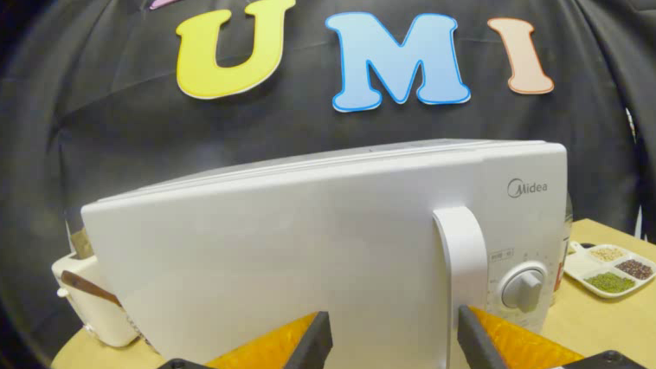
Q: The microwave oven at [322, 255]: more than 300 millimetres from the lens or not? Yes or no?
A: no
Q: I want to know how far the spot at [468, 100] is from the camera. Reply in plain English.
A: The camera is 627 millimetres from the spot at [468, 100].
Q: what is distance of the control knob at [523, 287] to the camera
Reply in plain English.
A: Depth: 159 millimetres.
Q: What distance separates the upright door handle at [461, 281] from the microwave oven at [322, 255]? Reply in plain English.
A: 86 millimetres or so.
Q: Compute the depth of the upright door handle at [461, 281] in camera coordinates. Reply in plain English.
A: Estimated at 131 millimetres.
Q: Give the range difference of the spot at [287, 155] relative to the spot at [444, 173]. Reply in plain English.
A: By about 484 millimetres.
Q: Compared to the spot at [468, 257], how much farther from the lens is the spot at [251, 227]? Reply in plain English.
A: The spot at [251, 227] sits 40 millimetres further back.
